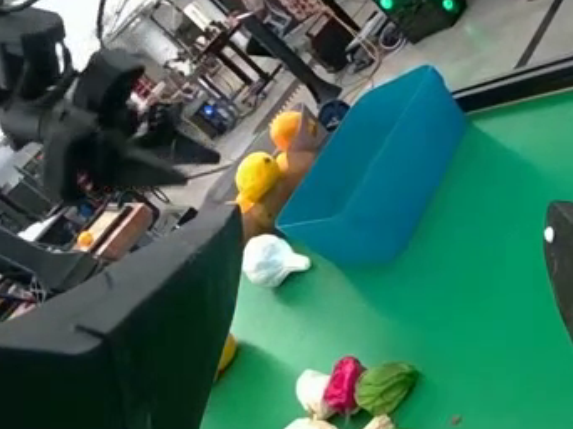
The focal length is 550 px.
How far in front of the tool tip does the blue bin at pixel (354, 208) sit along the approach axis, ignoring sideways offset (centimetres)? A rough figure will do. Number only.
28
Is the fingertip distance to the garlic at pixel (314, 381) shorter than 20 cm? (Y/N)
N
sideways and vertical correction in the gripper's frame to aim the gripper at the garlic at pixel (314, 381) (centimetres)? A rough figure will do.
left 3; down 23
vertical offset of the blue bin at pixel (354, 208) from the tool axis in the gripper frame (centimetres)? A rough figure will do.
down 15
